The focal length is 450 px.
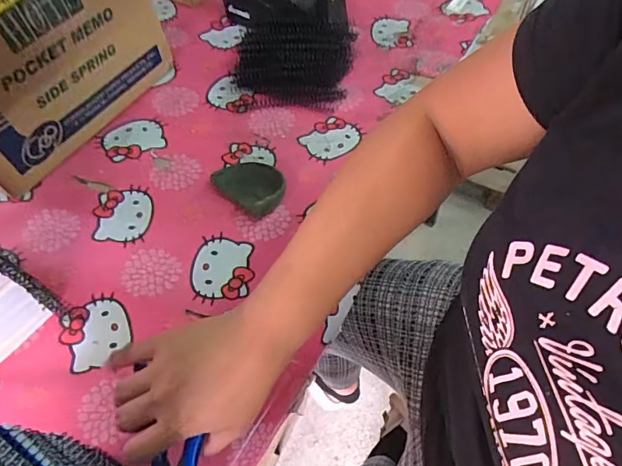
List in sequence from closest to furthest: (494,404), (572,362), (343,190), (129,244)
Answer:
(572,362) → (494,404) → (343,190) → (129,244)

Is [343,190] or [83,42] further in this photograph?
[83,42]

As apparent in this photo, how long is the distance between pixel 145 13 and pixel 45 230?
32.7cm

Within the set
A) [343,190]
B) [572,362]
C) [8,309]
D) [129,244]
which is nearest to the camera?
[572,362]

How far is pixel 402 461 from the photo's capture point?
0.466m

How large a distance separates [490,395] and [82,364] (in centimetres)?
42.5

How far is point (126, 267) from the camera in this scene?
55.3 cm

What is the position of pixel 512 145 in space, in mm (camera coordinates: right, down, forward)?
(144, -62, 307)

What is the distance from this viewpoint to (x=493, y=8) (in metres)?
0.796

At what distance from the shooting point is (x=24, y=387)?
48.2 centimetres

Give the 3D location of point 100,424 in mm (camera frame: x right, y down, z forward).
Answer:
(-203, 188, 454)

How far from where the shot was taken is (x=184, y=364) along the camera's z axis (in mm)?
324

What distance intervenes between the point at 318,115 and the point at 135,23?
26.9 cm

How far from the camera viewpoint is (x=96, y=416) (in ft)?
1.506

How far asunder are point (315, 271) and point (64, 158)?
17.89 inches

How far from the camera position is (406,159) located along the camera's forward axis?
33.9cm

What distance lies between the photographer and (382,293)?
0.576 m

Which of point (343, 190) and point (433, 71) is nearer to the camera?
point (343, 190)

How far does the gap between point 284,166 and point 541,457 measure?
47.7 centimetres

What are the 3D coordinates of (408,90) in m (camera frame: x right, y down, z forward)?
(0.154, -0.221, 0.694)

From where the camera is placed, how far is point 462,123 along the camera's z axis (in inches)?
12.44

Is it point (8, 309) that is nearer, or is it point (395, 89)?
point (8, 309)

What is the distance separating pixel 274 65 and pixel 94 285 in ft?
1.283
